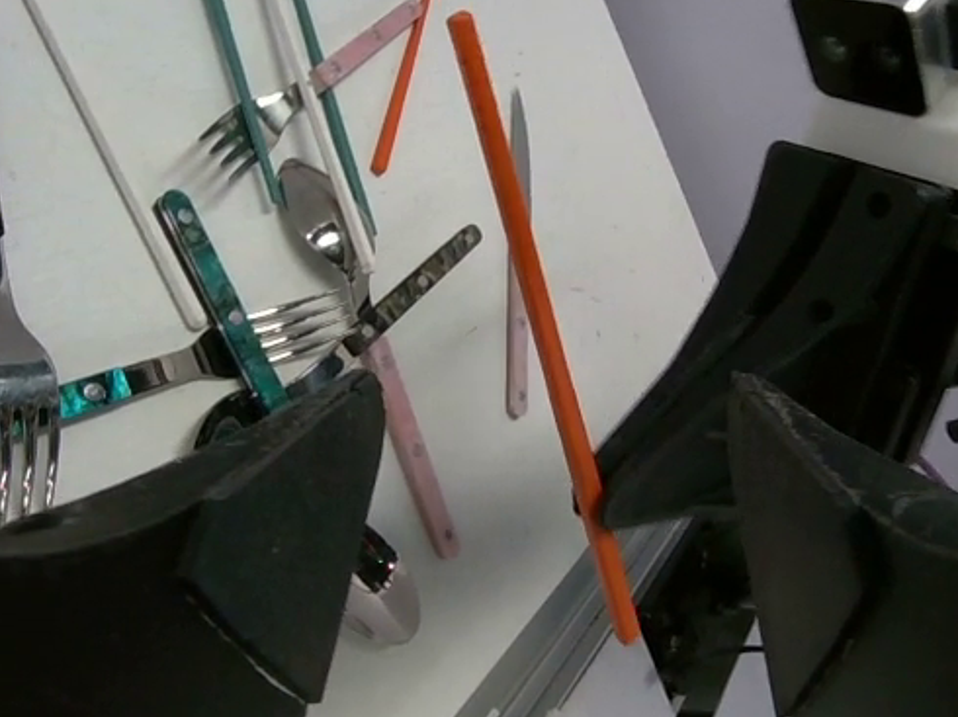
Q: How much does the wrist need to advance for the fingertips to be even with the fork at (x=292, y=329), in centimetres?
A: approximately 12.8 centimetres
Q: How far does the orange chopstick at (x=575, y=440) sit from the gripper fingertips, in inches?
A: approximately 1.5 inches
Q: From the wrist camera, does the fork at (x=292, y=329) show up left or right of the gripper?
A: left
